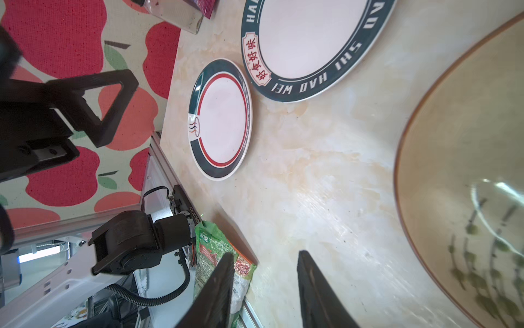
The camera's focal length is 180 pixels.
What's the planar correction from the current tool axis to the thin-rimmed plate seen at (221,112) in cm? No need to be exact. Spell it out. Seven centimetres left / one centimetre up
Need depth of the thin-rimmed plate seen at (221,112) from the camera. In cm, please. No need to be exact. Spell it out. Thirty-one centimetres
